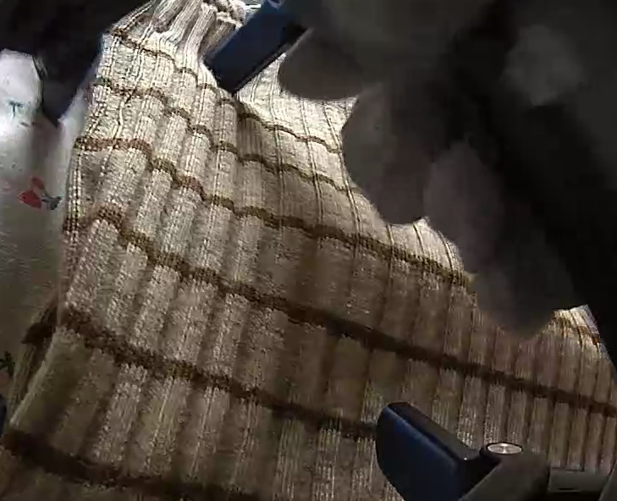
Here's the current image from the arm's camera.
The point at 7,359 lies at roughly 5.4 inches from the camera.
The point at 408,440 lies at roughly 5.1 inches from the camera.
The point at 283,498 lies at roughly 6.1 inches from the camera.
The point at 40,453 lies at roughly 4.9 inches from the camera.
